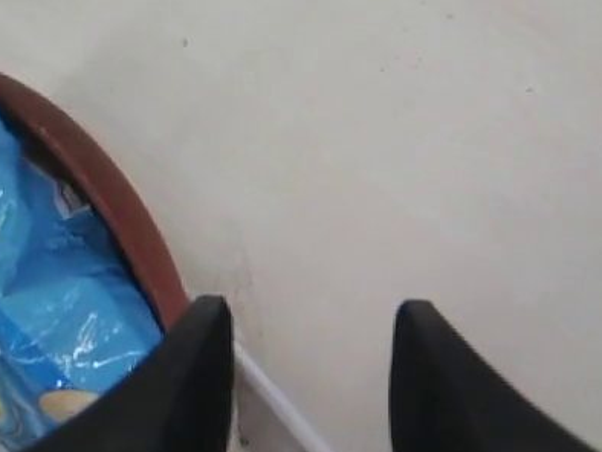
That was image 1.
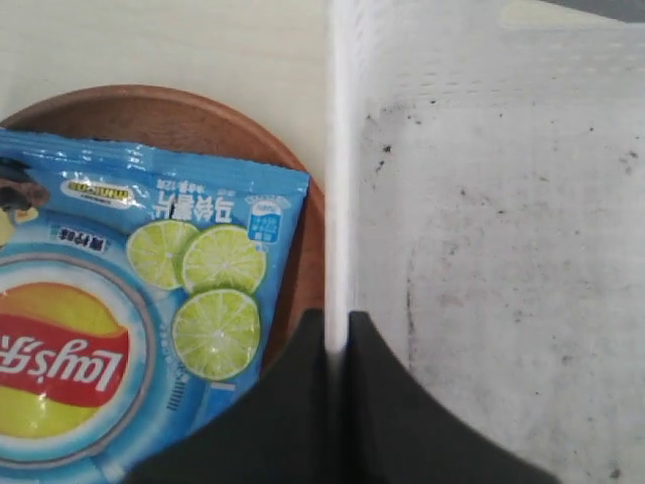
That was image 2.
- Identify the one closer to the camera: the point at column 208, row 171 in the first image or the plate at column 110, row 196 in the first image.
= plate at column 110, row 196 in the first image
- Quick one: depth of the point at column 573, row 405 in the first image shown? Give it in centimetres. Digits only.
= 29.7
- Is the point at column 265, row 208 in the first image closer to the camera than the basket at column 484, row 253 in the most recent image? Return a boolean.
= false
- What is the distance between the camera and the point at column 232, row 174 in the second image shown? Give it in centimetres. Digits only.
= 18.0
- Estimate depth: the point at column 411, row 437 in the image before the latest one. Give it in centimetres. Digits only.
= 10.5
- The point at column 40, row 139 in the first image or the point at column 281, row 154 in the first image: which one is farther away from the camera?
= point at column 281, row 154 in the first image
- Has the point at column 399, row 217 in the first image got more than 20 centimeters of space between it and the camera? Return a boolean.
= true
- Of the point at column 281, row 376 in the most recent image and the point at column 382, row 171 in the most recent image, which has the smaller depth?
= point at column 281, row 376 in the most recent image
